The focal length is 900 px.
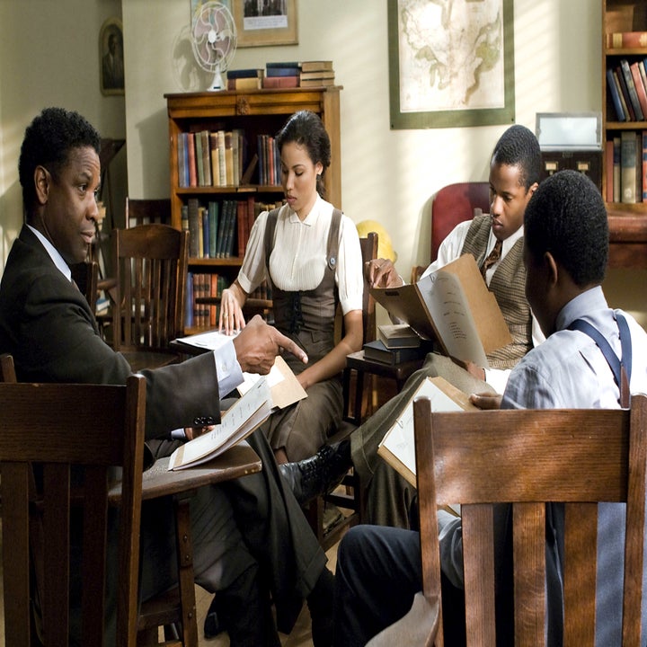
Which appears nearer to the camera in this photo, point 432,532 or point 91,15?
point 432,532

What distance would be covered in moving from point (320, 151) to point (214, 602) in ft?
5.02

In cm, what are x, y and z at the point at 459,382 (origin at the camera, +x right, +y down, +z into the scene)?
(37, 16, 241)

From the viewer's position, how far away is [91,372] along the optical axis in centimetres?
172

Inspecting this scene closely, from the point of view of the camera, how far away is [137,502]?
1.25 metres

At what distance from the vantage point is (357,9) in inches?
185

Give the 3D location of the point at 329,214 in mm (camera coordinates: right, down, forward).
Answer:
(20, -373, 3074)

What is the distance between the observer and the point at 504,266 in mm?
2762

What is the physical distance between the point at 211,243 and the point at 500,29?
6.11 feet

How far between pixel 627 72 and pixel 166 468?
133 inches

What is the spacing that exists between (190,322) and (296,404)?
233 cm

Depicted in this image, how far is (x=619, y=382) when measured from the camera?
130 centimetres

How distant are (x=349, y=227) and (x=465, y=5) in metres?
2.05

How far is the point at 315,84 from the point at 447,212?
3.05 feet

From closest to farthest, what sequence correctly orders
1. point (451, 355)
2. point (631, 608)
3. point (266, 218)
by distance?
1. point (631, 608)
2. point (451, 355)
3. point (266, 218)

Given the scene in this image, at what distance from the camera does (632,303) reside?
4527 mm

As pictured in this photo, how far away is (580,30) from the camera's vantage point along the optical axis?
4.41m

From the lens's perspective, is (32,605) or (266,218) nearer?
(32,605)

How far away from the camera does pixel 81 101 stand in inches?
233

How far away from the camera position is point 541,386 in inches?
50.3

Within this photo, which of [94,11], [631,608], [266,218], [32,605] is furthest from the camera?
[94,11]

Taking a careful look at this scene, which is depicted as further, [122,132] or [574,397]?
[122,132]

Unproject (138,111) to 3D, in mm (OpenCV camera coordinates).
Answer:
(-1065, -1221, 5188)
